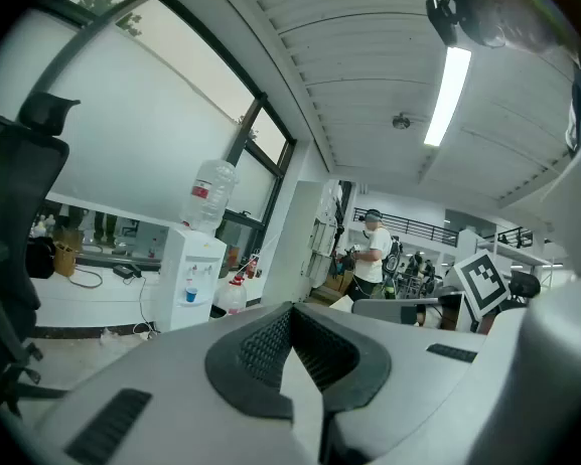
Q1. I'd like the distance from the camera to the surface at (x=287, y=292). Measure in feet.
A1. 6.4 ft.

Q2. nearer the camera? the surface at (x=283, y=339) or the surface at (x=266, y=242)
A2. The surface at (x=283, y=339).

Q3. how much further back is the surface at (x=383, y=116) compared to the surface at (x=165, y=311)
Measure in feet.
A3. 2.9 ft.

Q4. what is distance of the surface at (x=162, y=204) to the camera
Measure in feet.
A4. 3.5 ft.

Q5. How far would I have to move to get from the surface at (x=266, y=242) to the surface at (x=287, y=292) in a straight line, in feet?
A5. 2.5 ft.

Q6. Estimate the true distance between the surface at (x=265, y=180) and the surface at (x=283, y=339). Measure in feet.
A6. 7.2 ft.

